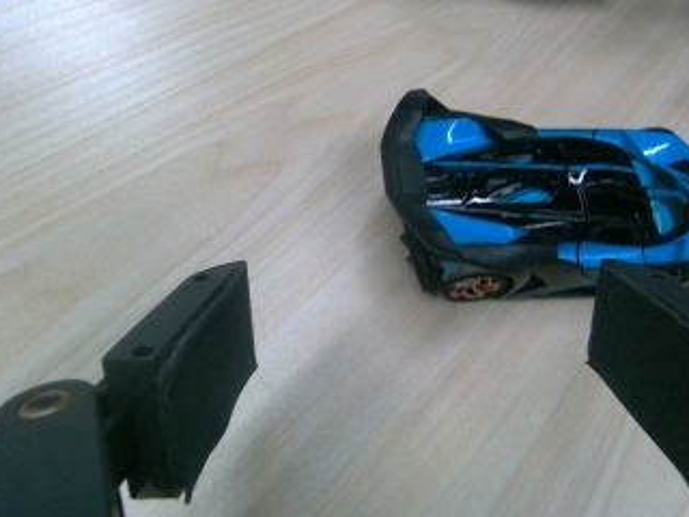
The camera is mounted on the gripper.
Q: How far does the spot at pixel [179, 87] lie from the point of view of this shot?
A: 0.194 metres
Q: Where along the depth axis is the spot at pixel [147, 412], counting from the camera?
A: 0.064 metres
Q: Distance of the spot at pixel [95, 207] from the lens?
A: 0.163 metres
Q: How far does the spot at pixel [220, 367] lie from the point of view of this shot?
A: 0.080 metres
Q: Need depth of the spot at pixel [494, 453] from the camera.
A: 0.139 metres
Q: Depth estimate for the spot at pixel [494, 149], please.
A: 0.160 metres
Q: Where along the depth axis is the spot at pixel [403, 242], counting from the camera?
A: 0.165 metres
